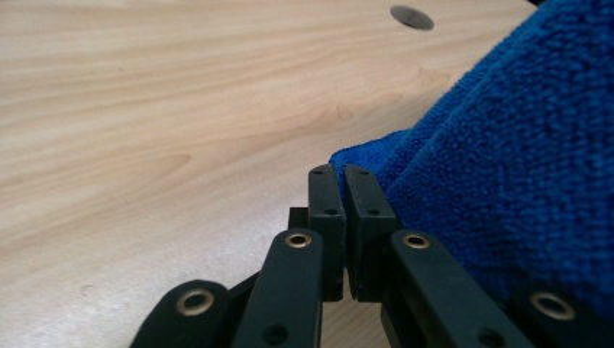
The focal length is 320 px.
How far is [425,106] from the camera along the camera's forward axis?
0.792 ft

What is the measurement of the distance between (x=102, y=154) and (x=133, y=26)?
0.12m

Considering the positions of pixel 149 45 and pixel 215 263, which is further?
pixel 149 45

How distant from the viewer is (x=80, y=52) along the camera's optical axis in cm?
19.9

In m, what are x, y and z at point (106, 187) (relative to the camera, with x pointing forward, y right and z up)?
(0.148, -0.095, -0.006)

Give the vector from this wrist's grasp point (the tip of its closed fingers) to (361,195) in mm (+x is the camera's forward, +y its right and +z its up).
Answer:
(-28, 5, 2)

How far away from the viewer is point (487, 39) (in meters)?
0.34

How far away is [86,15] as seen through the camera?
0.729ft

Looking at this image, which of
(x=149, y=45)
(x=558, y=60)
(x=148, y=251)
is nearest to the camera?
(x=558, y=60)

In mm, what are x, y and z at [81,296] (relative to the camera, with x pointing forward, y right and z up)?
(120, -87, -47)

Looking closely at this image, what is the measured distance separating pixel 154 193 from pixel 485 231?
14.0cm

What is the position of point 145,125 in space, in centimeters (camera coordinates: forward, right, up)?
(17.5, -9.1, 2.7)

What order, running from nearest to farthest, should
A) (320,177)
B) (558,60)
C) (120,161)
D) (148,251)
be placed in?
(558,60) → (320,177) → (148,251) → (120,161)

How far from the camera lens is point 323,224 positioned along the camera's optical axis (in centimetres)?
7.6

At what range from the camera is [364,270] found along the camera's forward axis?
0.08m

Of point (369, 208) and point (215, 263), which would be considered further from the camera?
point (215, 263)

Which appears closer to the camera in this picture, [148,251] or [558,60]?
[558,60]

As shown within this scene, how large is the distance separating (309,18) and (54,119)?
0.21 metres

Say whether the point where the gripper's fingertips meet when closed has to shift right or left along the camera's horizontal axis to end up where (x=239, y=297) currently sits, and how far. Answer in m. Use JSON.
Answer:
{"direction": "left", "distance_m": 0.023}

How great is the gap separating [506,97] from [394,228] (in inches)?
2.15

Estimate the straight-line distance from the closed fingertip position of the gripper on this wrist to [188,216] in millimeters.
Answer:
75

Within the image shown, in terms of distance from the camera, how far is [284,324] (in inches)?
1.91

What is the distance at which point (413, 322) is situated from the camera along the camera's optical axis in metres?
0.07

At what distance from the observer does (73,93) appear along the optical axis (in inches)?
7.00

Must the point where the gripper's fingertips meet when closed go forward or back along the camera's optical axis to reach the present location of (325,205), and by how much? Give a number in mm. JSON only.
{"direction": "back", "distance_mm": 33}

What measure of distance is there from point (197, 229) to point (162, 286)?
0.03 m
